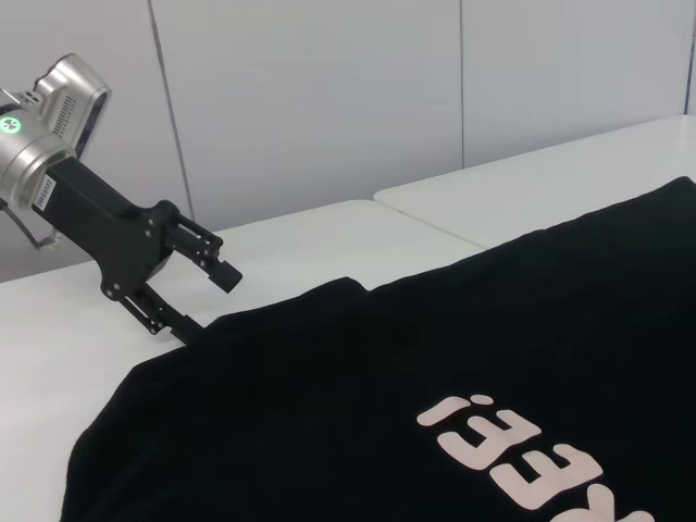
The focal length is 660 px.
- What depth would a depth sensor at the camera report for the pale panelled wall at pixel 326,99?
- approximately 33.7 inches
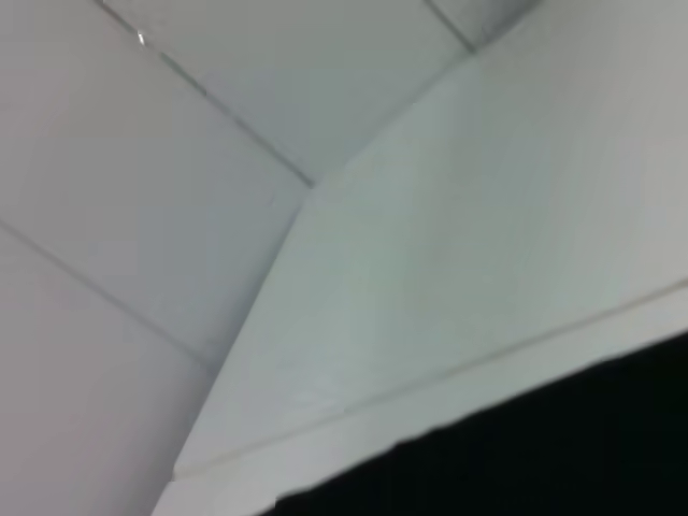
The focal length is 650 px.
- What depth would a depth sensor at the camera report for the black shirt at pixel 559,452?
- approximately 14.2 inches
